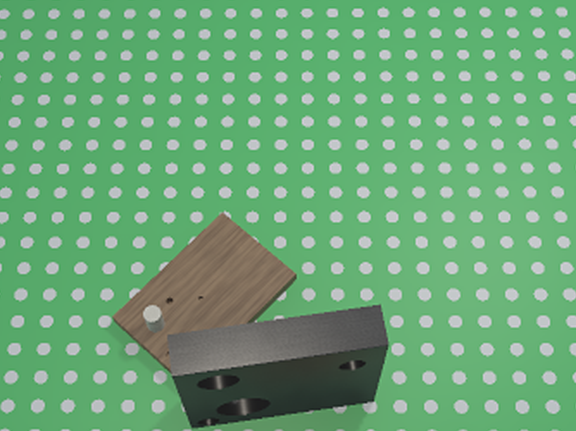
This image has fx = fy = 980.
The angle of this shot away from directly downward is 27 degrees.
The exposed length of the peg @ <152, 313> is 0.029 m.
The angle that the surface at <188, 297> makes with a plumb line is 90 degrees.
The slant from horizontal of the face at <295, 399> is 90 degrees.
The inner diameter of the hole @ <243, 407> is 0.050 m.
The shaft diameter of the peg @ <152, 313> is 0.017 m.
